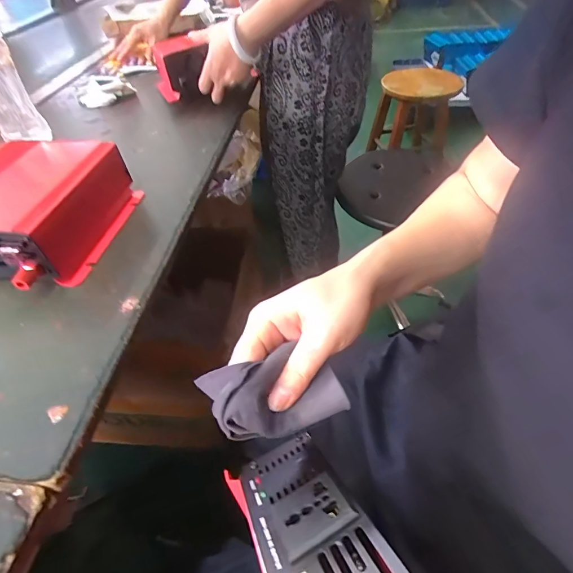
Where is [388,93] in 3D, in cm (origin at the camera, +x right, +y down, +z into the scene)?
(35.4, -66.9, 130.1)

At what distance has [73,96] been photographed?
69.3cm

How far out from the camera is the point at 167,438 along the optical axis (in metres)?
0.91

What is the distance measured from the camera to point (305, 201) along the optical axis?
0.83 m

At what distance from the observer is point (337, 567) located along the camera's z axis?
0.18 m

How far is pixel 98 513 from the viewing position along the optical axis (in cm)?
84.3

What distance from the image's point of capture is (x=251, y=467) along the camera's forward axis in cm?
26.7

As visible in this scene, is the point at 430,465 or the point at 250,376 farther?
the point at 430,465

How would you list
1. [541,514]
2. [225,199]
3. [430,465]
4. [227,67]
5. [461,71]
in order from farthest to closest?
[461,71] → [225,199] → [227,67] → [430,465] → [541,514]

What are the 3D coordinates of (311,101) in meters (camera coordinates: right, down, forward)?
(0.045, -0.333, 0.673)

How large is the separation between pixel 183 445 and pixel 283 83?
2.751ft

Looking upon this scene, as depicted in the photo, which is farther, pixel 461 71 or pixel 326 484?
pixel 461 71

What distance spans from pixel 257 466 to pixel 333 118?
64.0cm

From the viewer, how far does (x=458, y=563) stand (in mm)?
226

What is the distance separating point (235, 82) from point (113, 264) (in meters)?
0.39

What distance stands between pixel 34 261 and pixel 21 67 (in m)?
0.98

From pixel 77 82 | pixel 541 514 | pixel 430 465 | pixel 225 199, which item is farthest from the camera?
pixel 225 199

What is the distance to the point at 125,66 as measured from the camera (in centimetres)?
76.5

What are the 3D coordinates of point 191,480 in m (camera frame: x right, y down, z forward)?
(-0.233, 0.475, 0.918)

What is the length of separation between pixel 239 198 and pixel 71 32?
0.69 metres

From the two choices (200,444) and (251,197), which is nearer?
(200,444)

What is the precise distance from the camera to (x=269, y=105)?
0.70m

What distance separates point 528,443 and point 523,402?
0.02 metres
